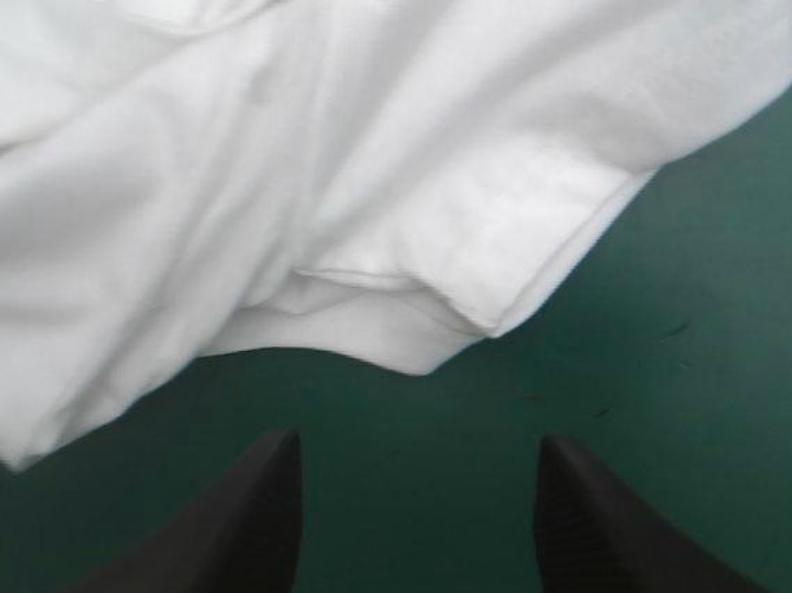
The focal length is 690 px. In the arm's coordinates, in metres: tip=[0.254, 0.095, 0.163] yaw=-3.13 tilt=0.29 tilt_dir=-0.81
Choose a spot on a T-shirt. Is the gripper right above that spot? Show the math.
T-shirt: at (366, 180)
Where the gripper would land: (470, 372)
Gap right in the picture ≈ -0.028 m
Gap up in the picture ≈ 0.054 m
Picture right, in the arm's axes = (cos(yaw), sin(yaw)) = (cos(-3.13), sin(-3.13)) = (-1.000, -0.012)
Picture up, in the arm's axes = (-sin(yaw), cos(yaw)) = (0.012, -1.000)
Move = gap right * picture right + gap up * picture up = -0.028 * (-1.000, -0.012) + 0.054 * (0.012, -1.000) = (0.029, -0.054) m
Goal = tip + move = (0.254, 0.095) + (0.029, -0.054) = (0.283, 0.041) m
Distance to move = sqrt(0.029^2 + (-0.054)^2) = 0.061 m
Lined up (within 0.02 m)? 0.061 >= 0.02, so no
